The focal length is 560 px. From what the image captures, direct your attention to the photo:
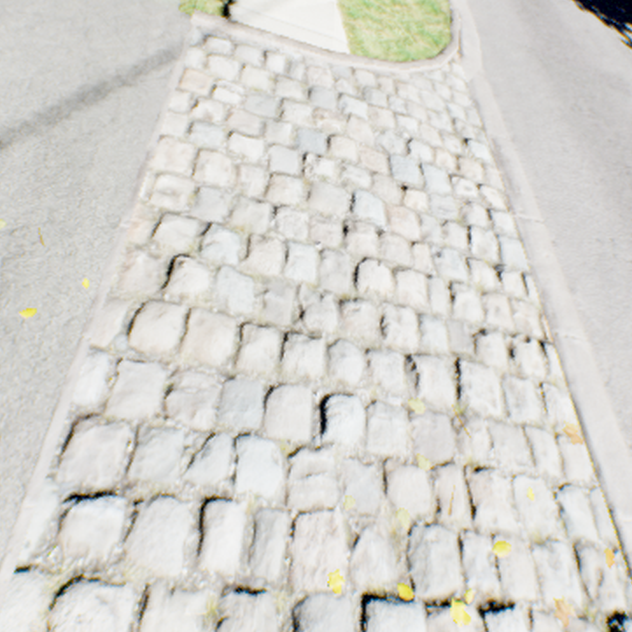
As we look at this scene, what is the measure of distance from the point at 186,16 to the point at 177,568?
477cm

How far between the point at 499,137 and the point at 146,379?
4845mm

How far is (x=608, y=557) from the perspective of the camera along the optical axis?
137 inches

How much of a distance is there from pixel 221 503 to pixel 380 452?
3.02ft

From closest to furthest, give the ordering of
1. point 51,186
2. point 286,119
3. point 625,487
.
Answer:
point 51,186, point 625,487, point 286,119

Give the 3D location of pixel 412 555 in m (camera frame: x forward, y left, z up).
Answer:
(3.01, -0.48, -1.15)

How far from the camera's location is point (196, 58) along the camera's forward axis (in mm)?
4787

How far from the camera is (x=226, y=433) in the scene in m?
3.02

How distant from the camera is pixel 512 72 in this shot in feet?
24.1

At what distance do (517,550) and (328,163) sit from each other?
300 centimetres

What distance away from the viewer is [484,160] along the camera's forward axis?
5.60 m

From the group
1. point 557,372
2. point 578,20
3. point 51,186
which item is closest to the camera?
point 51,186

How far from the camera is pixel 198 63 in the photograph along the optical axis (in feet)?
15.6

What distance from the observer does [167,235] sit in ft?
11.7

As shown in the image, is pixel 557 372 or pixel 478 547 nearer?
pixel 478 547

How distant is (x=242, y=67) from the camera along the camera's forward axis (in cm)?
495

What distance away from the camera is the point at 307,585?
277 cm

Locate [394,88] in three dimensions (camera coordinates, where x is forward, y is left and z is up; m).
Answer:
(5.75, -0.86, 2.48)

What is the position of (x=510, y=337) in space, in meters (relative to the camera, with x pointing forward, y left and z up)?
(4.24, -1.45, -0.13)

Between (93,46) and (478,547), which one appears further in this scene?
(93,46)

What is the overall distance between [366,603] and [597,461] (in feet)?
6.53

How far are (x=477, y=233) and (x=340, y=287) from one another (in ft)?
5.48

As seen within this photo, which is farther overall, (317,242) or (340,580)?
(317,242)
